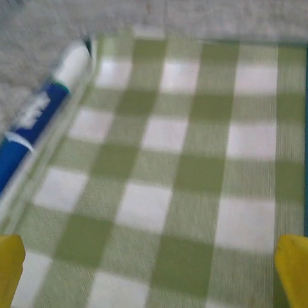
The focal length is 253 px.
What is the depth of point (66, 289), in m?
0.116
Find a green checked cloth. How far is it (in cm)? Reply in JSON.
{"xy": [193, 167], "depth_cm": 14.0}
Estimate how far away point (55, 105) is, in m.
0.176
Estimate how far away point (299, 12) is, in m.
0.217
